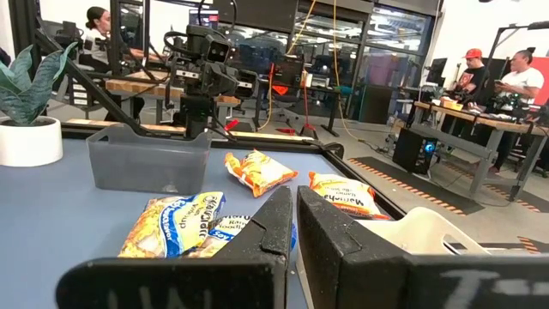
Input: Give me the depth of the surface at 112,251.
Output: Approximately 0.324 m.
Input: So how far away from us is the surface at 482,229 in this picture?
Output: Somewhere near 2.328 m.
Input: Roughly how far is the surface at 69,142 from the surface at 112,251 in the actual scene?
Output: About 0.428 m apart.
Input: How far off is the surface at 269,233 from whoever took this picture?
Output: Roughly 0.068 m.
